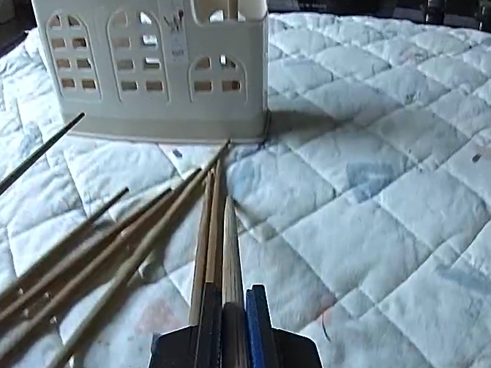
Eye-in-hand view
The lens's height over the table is 0.21 m.
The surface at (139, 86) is 0.05 m above the table.
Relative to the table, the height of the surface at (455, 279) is 0.00 m.
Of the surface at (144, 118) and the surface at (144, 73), the surface at (144, 73) is higher.
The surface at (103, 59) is 0.08 m above the table.
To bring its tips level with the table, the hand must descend 0.10 m.
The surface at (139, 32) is 0.10 m above the table.
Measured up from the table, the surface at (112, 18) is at 0.11 m.
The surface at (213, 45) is 0.09 m above the table.
